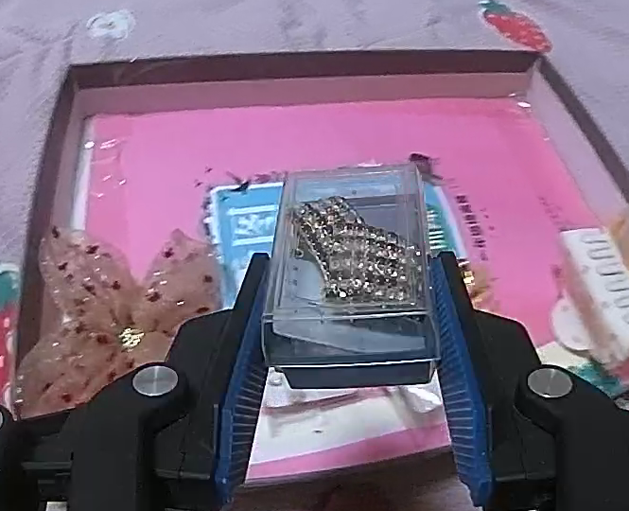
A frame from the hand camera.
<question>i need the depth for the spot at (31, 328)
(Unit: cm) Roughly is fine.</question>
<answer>21</answer>
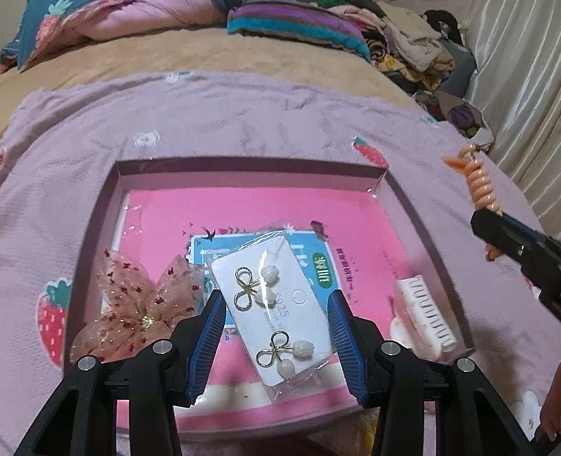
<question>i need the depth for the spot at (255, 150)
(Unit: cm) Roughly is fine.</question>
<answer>30</answer>
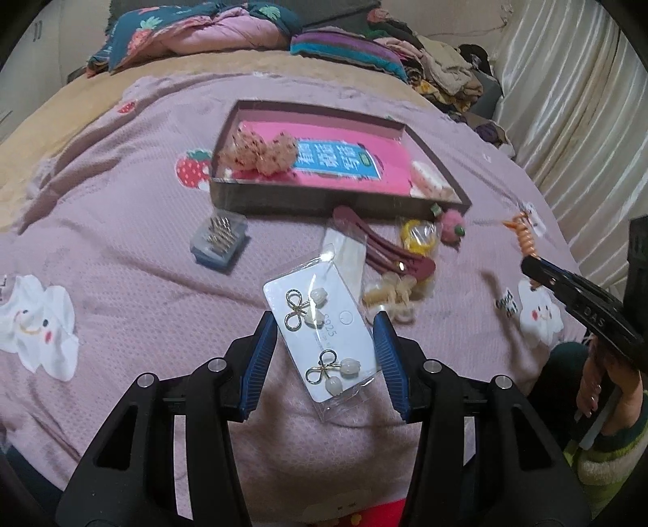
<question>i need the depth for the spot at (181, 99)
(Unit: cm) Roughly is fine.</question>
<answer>35</answer>
